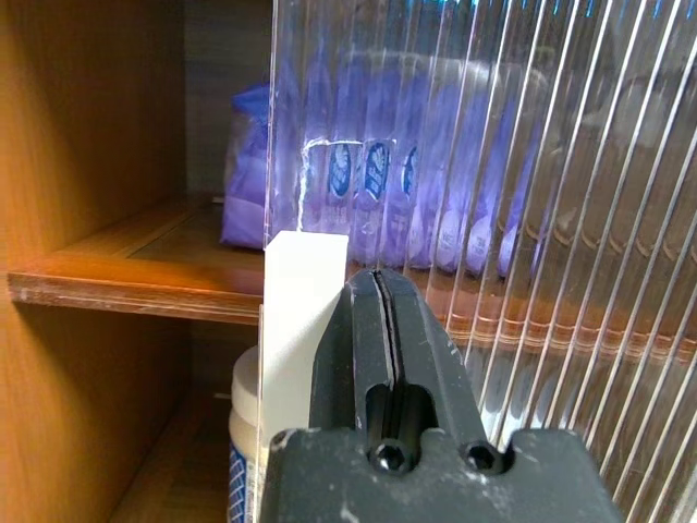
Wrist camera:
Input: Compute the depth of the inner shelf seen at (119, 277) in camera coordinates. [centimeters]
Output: Seen from the camera, the inner shelf seen at (119, 277) lies at a depth of 23.1cm.
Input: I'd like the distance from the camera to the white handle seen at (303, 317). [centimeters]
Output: The range from the camera to the white handle seen at (303, 317) is 9.8cm.
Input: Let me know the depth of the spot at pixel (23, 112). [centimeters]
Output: Looking through the camera, the spot at pixel (23, 112) is about 22.2cm away.
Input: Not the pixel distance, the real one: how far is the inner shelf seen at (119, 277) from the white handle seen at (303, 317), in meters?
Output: Taking depth into account, the inner shelf seen at (119, 277) and the white handle seen at (303, 317) are 0.175m apart.
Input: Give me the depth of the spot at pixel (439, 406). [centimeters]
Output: From where the picture was taken, the spot at pixel (439, 406) is about 6.4cm away.
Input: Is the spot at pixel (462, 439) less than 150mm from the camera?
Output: Yes
